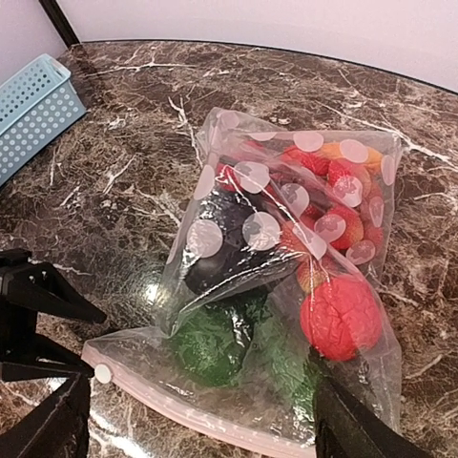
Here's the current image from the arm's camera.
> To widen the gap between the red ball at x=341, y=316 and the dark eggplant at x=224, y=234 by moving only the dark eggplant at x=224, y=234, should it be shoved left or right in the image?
left
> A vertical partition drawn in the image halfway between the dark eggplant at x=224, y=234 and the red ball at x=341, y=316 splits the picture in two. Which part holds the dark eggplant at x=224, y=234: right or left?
left
